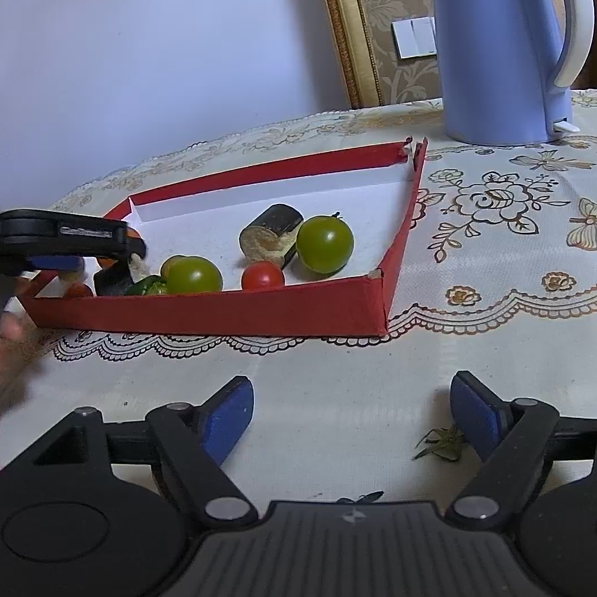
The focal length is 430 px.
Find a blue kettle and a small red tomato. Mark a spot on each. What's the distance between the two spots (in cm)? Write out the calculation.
Blue kettle: pixel (510, 69), depth ≈ 34.4 cm
Small red tomato: pixel (264, 274), depth ≈ 22.9 cm
Gap in the image plane ≈ 27.7 cm
Depth gap = 34.4 − 22.9 = 11.5 cm
Distance = √(gap in the image plane² + depth gap²) = √(27.7² + 11.5²) = 30.0 cm
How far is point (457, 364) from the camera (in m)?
0.174
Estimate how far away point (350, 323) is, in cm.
19.7
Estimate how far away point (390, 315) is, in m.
0.212
